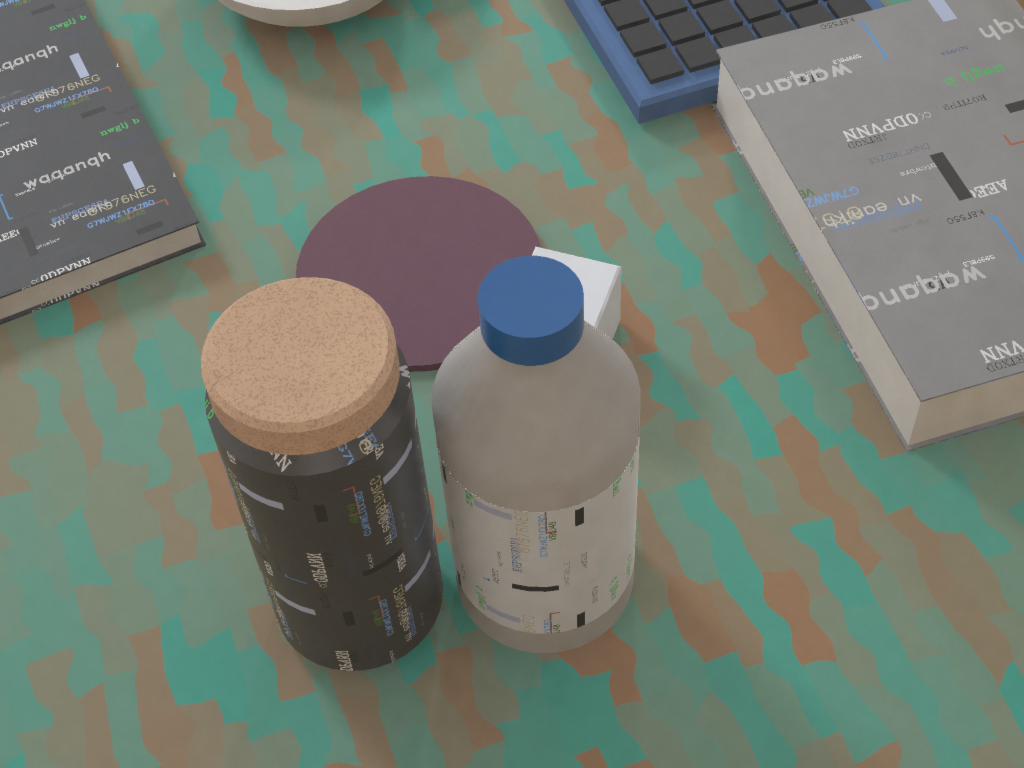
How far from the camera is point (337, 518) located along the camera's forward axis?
467 mm

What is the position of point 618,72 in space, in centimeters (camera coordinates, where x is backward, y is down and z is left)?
(-70.9, -14.0, -4.8)

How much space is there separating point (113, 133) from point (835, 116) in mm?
313

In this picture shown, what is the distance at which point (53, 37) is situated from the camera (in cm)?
73.4

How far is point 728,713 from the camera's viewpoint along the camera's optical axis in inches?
21.18

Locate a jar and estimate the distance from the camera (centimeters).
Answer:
[326, 468], 44.7 centimeters

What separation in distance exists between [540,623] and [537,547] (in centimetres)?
5.1

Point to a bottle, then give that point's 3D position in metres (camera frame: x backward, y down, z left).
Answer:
[539,462], at (-0.463, 0.023, -0.008)

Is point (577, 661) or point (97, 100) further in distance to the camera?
point (97, 100)

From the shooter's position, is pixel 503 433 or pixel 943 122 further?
pixel 943 122

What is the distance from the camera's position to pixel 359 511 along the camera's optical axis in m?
0.47

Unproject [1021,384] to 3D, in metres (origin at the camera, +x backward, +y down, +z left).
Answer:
(-0.588, 0.000, -0.190)

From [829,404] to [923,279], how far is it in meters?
0.06

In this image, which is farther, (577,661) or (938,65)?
(938,65)

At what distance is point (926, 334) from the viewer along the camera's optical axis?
1.929 feet

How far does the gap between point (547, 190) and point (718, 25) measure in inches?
4.57

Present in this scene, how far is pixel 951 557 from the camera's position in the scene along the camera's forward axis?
0.57m

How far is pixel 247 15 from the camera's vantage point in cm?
73.1

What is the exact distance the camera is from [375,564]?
0.49 metres
